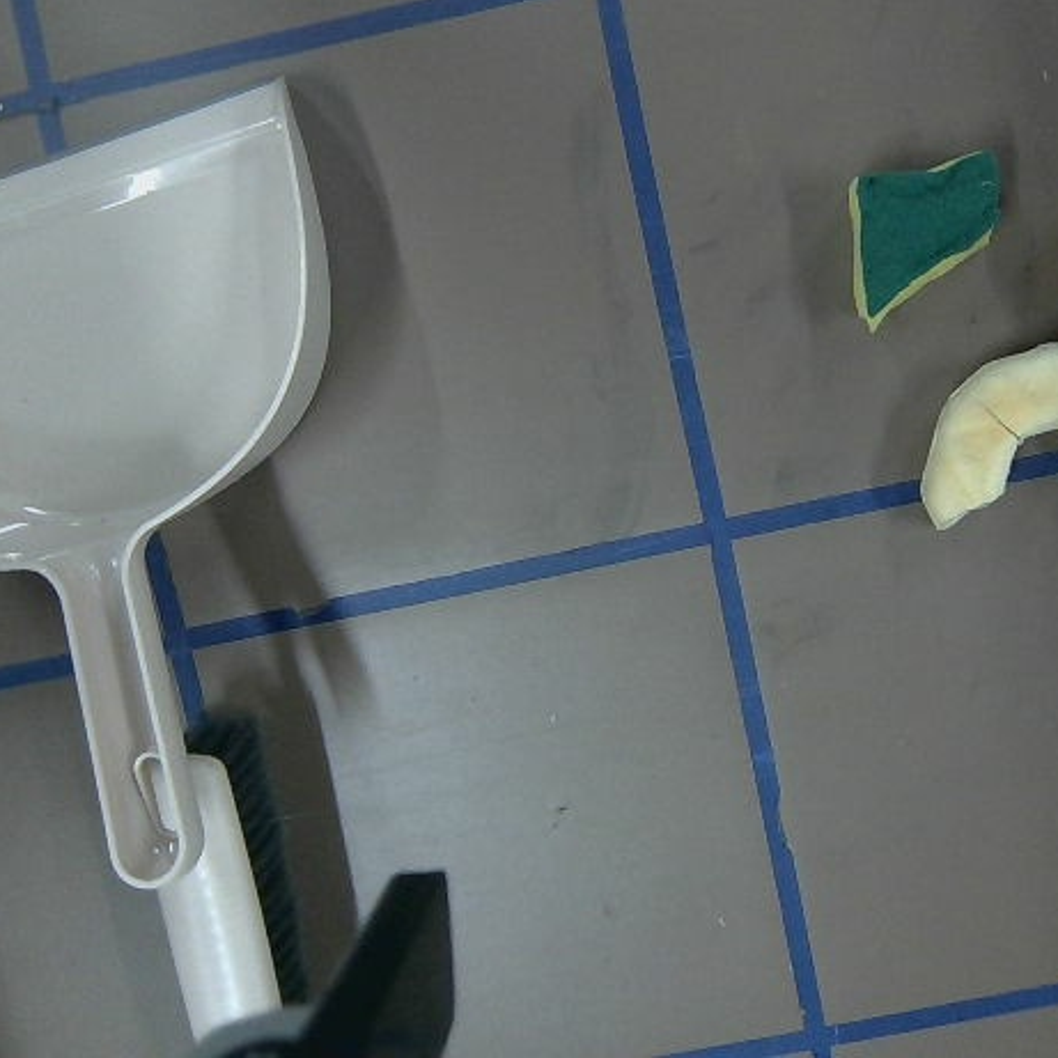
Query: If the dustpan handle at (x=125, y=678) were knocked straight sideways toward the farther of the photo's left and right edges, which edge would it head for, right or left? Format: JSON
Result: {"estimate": "right"}
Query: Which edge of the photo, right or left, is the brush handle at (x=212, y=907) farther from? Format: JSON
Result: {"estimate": "right"}
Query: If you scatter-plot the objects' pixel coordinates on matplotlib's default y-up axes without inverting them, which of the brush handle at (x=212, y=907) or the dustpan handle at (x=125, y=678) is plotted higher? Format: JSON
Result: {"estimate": "the brush handle"}
